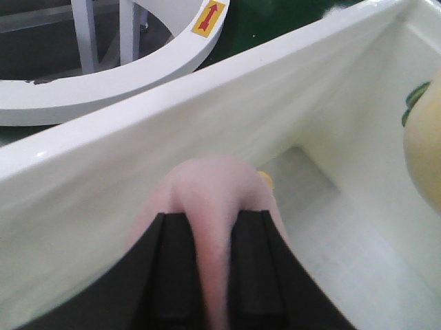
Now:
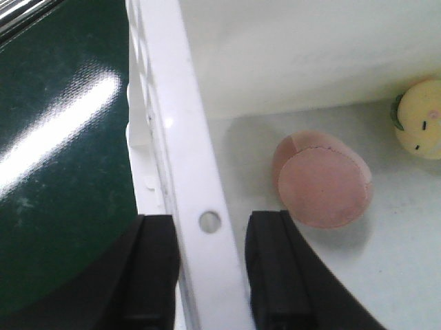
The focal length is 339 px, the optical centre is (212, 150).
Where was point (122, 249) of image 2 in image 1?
on the gripper
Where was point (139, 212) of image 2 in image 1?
out of view
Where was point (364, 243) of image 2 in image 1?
out of view
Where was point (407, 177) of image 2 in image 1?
[318, 242]
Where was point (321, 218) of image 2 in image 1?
out of view
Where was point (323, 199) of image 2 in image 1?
out of view
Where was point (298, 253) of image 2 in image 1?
on the gripper
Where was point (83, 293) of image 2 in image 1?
on the gripper
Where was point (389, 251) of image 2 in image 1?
out of view
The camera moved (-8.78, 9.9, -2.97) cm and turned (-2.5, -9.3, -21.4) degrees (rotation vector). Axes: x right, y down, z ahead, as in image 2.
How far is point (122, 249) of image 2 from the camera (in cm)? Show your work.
In image 1: it moves with the camera, so can't triangulate
Estimated depth ≈ 8.6 cm
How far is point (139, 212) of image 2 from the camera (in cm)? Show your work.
In image 1: out of view, so can't triangulate
Estimated depth ≈ 35.5 cm
